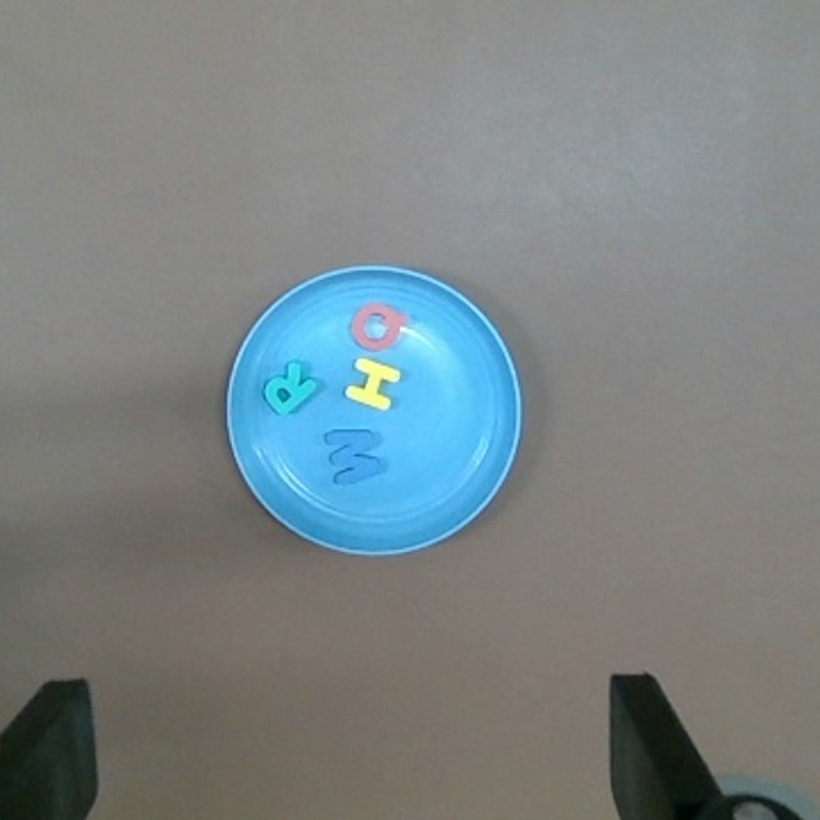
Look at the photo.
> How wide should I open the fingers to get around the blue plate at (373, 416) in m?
0.196 m.
